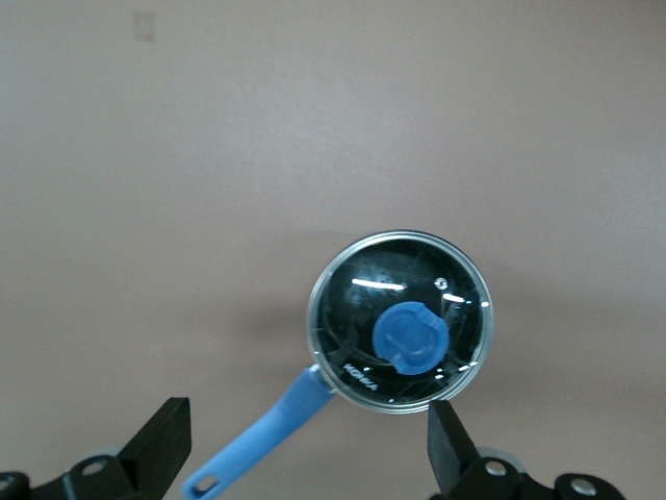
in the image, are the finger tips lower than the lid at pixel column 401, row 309 Yes.
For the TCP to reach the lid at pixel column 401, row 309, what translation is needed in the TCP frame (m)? Move the gripper 0.062 m right, 0.004 m up and 0.160 m forward.
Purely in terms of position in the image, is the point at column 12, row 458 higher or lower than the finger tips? In the image, the point at column 12, row 458 appears lower than the finger tips.
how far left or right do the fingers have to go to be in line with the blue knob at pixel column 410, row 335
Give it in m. Something like 0.071 m right.
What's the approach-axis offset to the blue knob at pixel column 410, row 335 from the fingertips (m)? Approx. 0.165 m.
